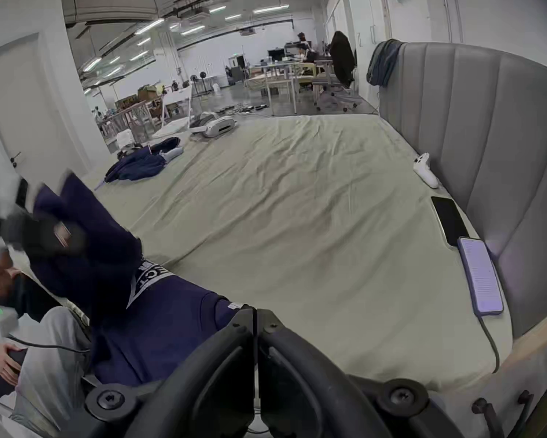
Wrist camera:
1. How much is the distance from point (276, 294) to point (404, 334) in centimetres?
20.3
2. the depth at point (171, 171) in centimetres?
70.4
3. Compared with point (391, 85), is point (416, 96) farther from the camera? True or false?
false
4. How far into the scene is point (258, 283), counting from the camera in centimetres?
32.8
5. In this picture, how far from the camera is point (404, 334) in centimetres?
22.6
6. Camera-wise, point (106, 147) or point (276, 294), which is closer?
point (276, 294)
